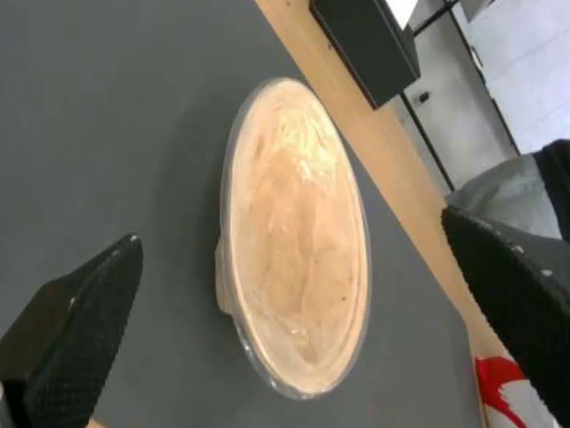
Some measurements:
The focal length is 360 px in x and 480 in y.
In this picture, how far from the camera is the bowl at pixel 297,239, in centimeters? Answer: Approximately 30.7 cm.
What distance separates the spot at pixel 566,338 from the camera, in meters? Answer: 0.079 m or so.
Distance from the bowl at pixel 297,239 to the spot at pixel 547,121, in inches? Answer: roughly 113.3 in
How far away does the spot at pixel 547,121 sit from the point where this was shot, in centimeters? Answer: Depth: 253.8 cm.
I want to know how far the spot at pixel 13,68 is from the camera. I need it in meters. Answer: Somewhere near 0.184 m.
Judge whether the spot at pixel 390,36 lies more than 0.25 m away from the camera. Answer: yes
